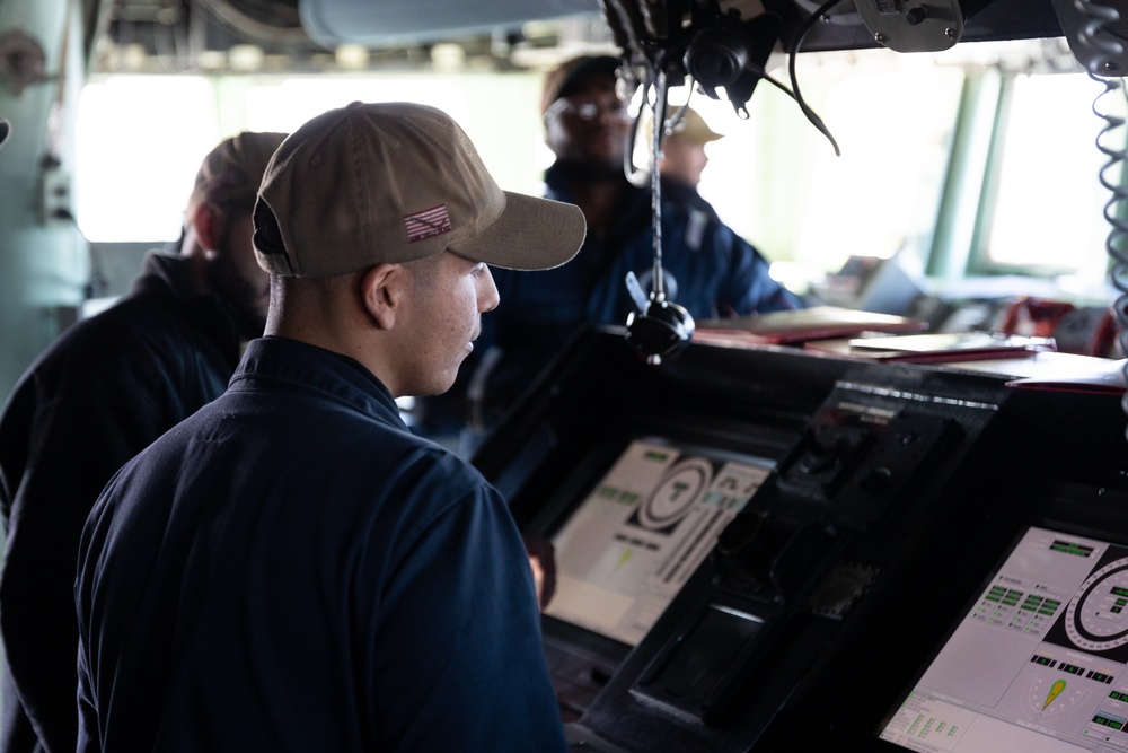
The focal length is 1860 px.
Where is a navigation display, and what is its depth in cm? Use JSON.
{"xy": [644, 534], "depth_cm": 188.4}
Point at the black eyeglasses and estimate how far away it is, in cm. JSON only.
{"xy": [589, 110], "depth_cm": 268.1}
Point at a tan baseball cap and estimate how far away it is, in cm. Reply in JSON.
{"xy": [397, 199], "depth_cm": 137.1}
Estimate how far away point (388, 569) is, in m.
1.313
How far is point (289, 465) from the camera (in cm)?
134.2
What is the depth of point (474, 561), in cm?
133.2
